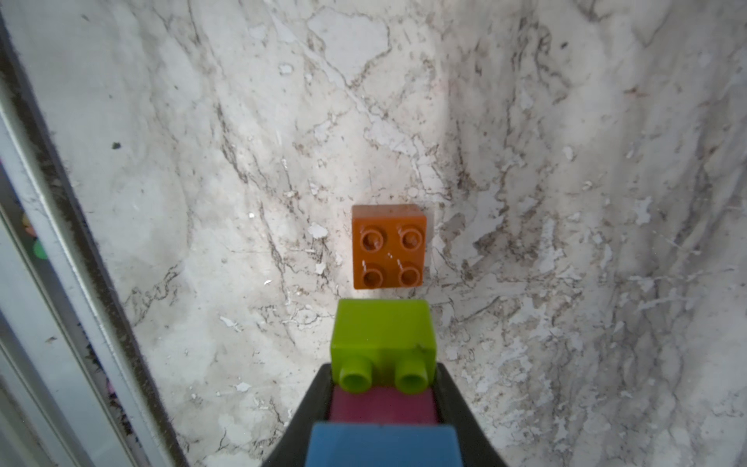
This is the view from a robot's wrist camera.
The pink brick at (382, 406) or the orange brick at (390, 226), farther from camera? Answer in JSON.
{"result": "orange brick"}
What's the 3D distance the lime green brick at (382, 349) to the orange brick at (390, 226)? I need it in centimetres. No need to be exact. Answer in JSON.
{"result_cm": 5}
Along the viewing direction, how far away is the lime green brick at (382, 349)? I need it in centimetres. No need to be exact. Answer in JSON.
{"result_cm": 7}
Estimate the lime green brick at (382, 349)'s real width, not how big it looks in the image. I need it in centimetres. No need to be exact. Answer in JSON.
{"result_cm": 3}
